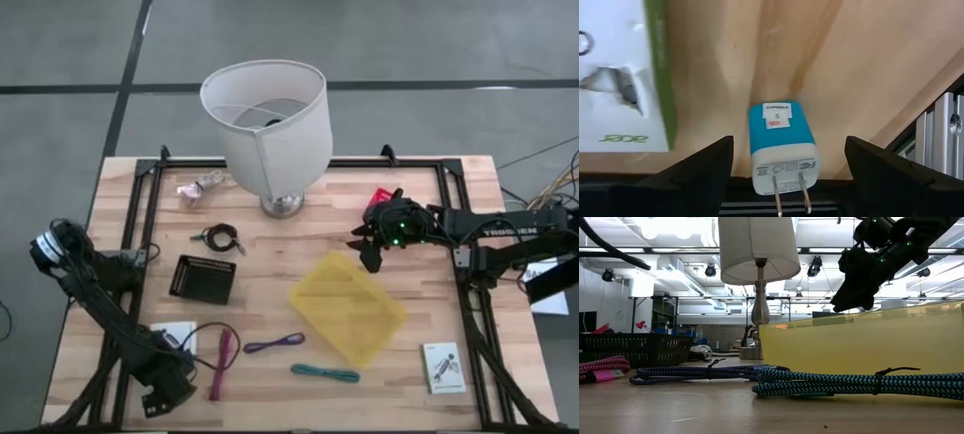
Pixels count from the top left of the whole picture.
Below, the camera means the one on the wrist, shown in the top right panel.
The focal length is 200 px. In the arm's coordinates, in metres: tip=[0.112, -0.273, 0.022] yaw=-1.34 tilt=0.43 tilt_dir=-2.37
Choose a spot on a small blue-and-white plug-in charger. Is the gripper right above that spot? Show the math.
Small blue-and-white plug-in charger: at (781, 146)
Going straight down, the gripper lands at: (791, 144)
Gap right in the image ≈ -0.010 m
Gap up in the image ≈ 0.019 m
Image right, in the arm's axes = (cos(yaw), sin(yaw)) = (cos(-1.34), sin(-1.34)) = (0.229, -0.973)
Image up, in the arm's axes = (-sin(yaw), cos(yaw)) = (0.973, 0.229)
Move = gap right × image right + gap up × image up = -0.010 × (0.229, -0.973) + 0.019 × (0.973, 0.229) = (0.016, 0.014) m
Target = tip + move = (0.112, -0.273) + (0.016, 0.014) = (0.128, -0.259) m
Length of the move = √(0.016² + 0.014²) = 0.021 m
Lined up (within 0.02 m)? 0.021 ≥ 0.02, so no
